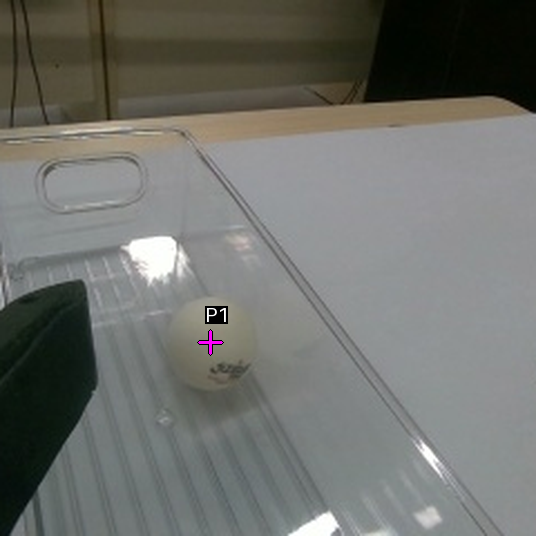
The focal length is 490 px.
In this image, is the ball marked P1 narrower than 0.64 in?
no
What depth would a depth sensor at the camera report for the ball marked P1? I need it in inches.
about 8 in
